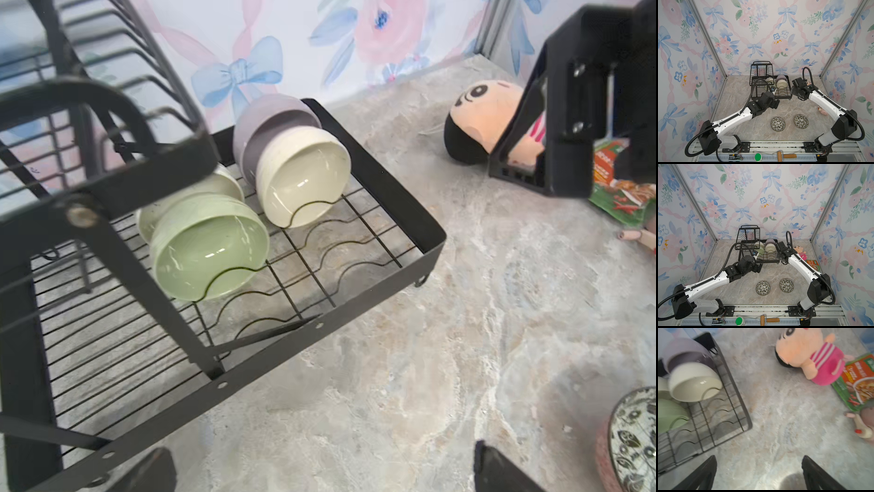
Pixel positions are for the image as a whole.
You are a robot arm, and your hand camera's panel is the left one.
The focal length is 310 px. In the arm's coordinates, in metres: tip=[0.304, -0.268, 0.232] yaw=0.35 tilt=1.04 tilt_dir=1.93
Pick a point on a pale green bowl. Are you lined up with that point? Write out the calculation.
Pale green bowl: pixel (207, 253)
Going straight down, the gripper lands at: (332, 485)
Gap right in the picture ≈ -0.135 m
Gap up in the picture ≈ 0.202 m
Picture right, in the arm's axes = (cos(yaw), sin(yaw)) = (cos(0.35), sin(0.35)) = (0.939, 0.343)
Picture up, in the arm's axes = (-sin(yaw), cos(yaw)) = (-0.343, 0.939)
Move = gap right * picture right + gap up * picture up = -0.135 * (0.939, 0.343) + 0.202 * (-0.343, 0.939) = (-0.196, 0.143) m
Target = tip + move = (0.304, -0.268) + (-0.196, 0.143) = (0.108, -0.125) m
Length of the move = sqrt((-0.196)^2 + 0.143^2) = 0.243 m
Lined up (within 0.02 m)? 0.243 >= 0.02, so no
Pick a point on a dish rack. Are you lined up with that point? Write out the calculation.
Dish rack: pixel (272, 352)
Going straight down, the gripper lands at: (332, 485)
Gap right in the picture ≈ -0.050 m
Gap up in the picture ≈ 0.091 m
Picture right, in the arm's axes = (cos(yaw), sin(yaw)) = (cos(0.35), sin(0.35)) = (0.939, 0.343)
Picture up, in the arm's axes = (-sin(yaw), cos(yaw)) = (-0.343, 0.939)
Move = gap right * picture right + gap up * picture up = -0.050 * (0.939, 0.343) + 0.091 * (-0.343, 0.939) = (-0.078, 0.068) m
Target = tip + move = (0.304, -0.268) + (-0.078, 0.068) = (0.226, -0.200) m
Length of the move = sqrt((-0.078)^2 + 0.068^2) = 0.103 m
Lined up (within 0.02 m)? 0.103 >= 0.02, so no
